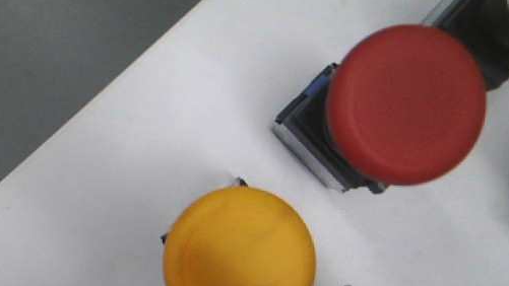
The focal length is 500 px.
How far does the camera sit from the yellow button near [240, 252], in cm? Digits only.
12.2
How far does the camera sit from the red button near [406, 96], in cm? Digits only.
12.1
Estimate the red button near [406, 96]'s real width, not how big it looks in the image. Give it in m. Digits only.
0.038
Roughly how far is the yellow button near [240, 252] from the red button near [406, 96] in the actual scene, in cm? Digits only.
5.5
